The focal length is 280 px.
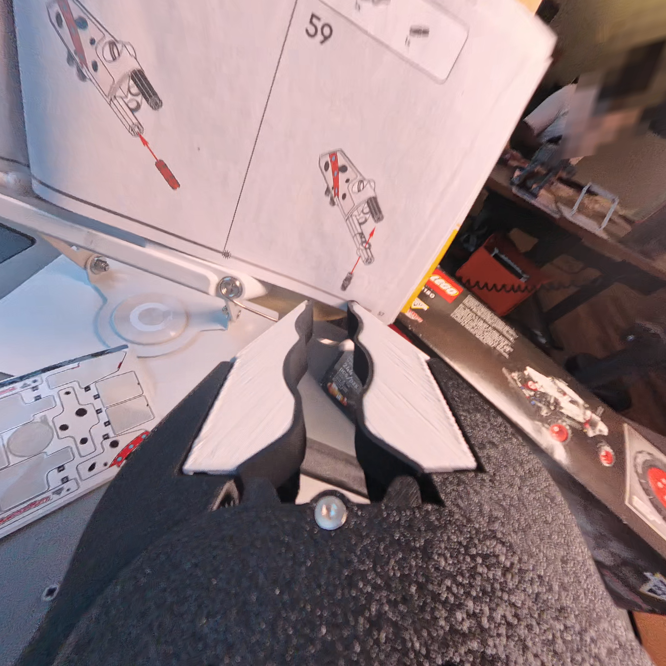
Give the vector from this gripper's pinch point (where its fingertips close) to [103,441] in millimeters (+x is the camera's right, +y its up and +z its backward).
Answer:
(-175, -97, -60)

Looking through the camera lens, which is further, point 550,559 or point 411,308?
point 411,308

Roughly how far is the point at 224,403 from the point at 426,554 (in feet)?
0.193

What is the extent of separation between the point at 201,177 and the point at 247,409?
0.106m

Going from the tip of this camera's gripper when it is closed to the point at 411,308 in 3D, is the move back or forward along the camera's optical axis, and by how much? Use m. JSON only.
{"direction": "forward", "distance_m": 0.053}

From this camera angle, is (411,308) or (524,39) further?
(411,308)

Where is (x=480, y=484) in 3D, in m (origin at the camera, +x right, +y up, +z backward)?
(0.032, -0.033, -0.060)

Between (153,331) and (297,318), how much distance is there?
0.218 metres

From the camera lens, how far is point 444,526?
5.0cm

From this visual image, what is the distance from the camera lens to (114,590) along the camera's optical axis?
0.043 m

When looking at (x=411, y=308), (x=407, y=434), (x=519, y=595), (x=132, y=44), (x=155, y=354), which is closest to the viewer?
(x=519, y=595)

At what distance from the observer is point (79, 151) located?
0.373 feet

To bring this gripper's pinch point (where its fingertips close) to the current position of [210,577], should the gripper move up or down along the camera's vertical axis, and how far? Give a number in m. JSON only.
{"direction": "down", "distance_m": 0.053}

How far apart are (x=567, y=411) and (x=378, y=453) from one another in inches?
7.86

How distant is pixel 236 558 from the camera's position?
0.151ft

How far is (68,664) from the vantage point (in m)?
0.036

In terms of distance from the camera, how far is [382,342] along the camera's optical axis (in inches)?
4.11

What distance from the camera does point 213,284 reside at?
0.134 meters

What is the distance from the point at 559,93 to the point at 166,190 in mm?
2488

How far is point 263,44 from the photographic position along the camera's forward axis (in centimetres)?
10.5

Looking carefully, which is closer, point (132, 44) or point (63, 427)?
point (132, 44)

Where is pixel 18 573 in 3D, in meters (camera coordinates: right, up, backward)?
(-0.188, -0.144, -0.167)

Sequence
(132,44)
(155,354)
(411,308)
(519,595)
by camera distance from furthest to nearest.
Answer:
1. (155,354)
2. (411,308)
3. (132,44)
4. (519,595)

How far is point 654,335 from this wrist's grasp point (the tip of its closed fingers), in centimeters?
33.8

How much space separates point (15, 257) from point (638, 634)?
69.9cm

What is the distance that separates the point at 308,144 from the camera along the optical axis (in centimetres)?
11.8

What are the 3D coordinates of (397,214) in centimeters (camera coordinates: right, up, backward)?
(3.0, 5.5, -12.9)
